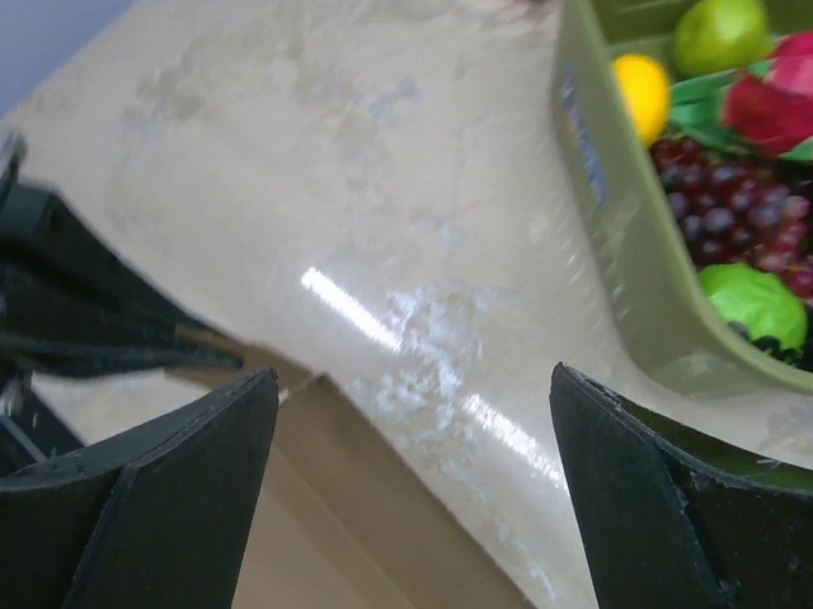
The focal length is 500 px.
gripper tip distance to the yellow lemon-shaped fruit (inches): 15
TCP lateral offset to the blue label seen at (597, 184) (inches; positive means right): 5
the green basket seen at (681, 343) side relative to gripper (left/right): right
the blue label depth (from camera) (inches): 15
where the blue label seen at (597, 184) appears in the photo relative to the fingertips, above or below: above
